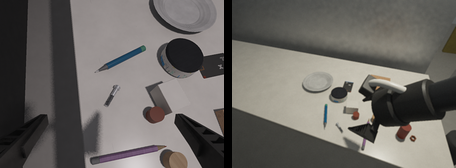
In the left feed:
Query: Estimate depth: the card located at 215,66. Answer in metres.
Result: 0.361 m
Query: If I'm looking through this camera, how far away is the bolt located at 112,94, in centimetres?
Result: 29.6 cm
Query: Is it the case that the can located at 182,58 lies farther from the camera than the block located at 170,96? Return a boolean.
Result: True
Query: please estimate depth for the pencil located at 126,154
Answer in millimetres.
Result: 260 mm
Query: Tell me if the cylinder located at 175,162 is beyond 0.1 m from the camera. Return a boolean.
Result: True
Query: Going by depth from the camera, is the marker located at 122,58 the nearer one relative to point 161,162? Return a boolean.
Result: False
